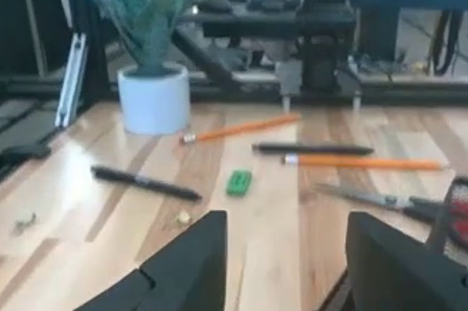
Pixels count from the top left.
> What forward advance puts the fingertips level with the black pen at pixel (105, 173)?
36.7 cm.
> Would you need to slide right to line up with the black pen at pixel (105, 173)? Answer yes or no.
No.
